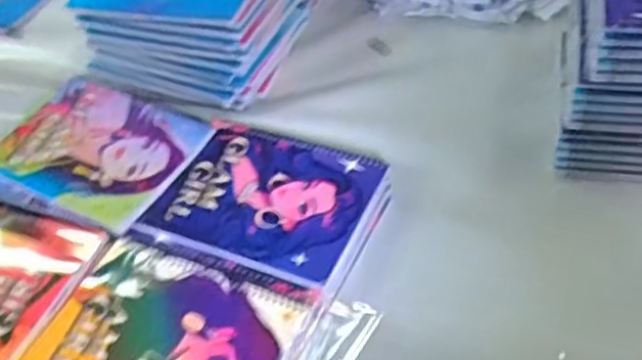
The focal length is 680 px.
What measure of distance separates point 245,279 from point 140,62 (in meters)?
0.306

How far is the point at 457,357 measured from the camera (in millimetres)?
553

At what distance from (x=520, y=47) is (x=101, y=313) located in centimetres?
52.5

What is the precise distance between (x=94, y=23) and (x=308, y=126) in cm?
25.9

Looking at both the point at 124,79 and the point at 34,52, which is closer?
the point at 124,79

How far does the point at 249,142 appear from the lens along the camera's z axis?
2.230 feet

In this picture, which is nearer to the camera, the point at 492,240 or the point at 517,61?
the point at 492,240

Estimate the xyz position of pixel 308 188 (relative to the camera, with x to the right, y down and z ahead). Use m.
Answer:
(-0.012, 0.008, 0.634)

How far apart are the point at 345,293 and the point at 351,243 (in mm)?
46

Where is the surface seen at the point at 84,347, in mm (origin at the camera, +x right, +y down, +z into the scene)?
(-190, 135, 549)

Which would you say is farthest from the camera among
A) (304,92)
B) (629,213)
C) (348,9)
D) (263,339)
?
(348,9)

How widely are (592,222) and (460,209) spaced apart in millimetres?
119

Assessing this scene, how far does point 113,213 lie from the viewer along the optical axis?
63.4cm

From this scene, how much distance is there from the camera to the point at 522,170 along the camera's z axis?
65.5 centimetres

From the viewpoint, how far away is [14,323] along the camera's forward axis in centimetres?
56.4

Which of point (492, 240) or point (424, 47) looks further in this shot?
point (424, 47)

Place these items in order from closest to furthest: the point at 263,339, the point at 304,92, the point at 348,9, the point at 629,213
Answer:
the point at 263,339, the point at 629,213, the point at 304,92, the point at 348,9

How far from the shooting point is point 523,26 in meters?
0.788

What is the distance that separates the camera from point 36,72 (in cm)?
84.2

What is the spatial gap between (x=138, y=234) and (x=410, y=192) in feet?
0.837

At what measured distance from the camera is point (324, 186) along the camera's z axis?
629 millimetres

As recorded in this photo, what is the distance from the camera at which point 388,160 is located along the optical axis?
2.196 ft

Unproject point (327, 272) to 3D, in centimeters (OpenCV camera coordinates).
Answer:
(0.6, 7.8, 57.0)
